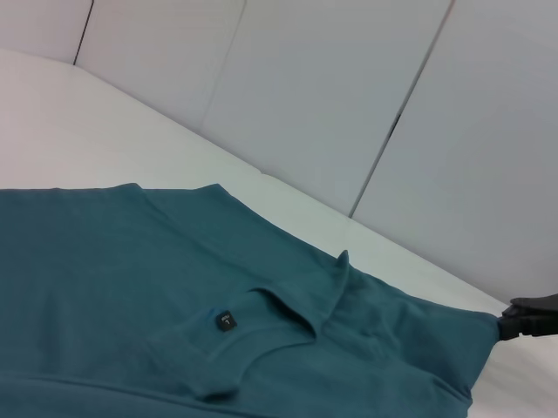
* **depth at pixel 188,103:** 115.6 cm
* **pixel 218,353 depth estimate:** 39.0 cm
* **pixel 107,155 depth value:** 74.0 cm
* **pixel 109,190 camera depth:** 60.5 cm
